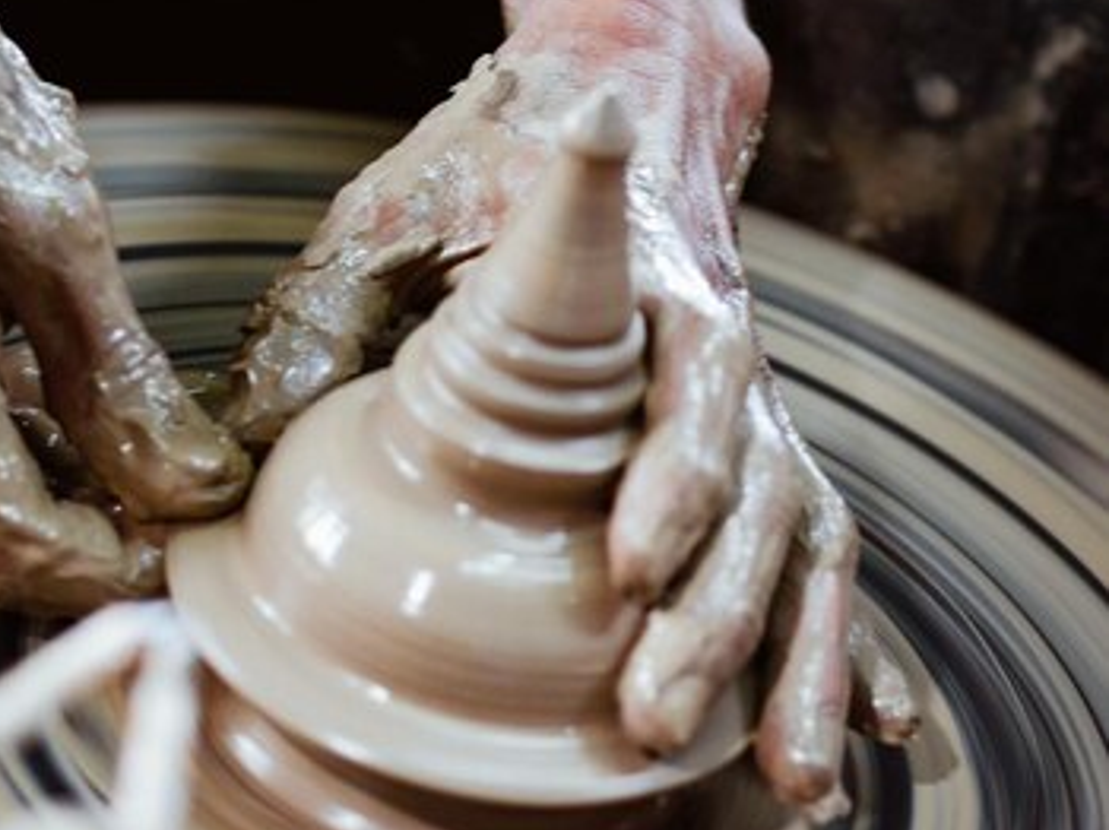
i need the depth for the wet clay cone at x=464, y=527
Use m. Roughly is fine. about 0.91 metres
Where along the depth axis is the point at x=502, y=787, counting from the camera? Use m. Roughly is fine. about 0.89 metres
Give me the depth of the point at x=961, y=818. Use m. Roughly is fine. about 0.97 metres
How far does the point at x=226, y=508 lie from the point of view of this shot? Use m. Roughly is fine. about 0.94 metres
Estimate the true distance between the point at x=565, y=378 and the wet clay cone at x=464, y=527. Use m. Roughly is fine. about 0.04 metres
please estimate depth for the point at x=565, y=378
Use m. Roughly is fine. about 0.90 metres
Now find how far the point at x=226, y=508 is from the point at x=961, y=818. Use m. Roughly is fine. about 0.21 metres
